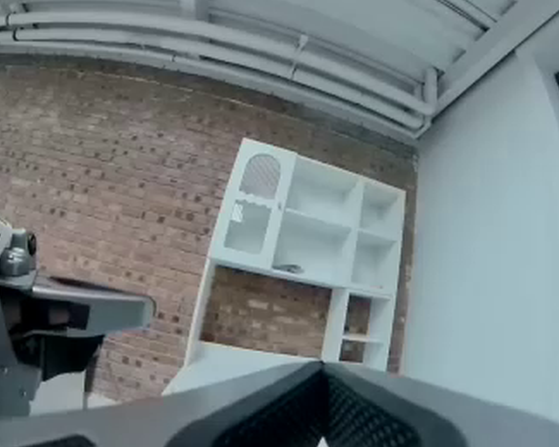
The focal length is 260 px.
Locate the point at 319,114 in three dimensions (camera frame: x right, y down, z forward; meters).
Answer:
(0.270, -0.809, 1.839)

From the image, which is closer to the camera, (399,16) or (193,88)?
(399,16)

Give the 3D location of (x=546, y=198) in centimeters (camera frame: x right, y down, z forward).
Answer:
(108.4, -12.5, 73.2)

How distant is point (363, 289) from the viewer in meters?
1.251

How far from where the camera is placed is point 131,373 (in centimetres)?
128.8

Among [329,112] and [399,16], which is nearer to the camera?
[399,16]

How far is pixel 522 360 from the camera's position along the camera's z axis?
0.660 m

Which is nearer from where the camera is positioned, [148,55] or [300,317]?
[300,317]

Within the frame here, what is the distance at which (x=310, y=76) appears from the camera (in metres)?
1.552

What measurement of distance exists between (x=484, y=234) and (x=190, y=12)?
2290 millimetres

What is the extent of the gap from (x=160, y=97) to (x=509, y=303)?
2356 mm

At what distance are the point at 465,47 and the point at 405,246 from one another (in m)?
1.450

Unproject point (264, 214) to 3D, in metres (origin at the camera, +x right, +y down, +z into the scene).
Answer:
(-0.077, -0.046, 1.283)

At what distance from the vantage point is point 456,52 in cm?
133.4

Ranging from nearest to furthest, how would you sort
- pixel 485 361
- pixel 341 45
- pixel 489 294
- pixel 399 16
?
pixel 485 361 → pixel 489 294 → pixel 399 16 → pixel 341 45

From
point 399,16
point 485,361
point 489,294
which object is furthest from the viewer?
point 399,16

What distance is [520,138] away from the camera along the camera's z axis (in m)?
0.914

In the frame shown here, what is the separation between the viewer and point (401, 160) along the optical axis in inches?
72.43

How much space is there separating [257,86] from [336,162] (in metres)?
0.791

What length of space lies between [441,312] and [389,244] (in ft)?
1.617

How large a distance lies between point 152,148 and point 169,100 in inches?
15.05

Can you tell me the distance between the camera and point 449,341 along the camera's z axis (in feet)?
3.569

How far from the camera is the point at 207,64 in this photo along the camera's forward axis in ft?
5.428
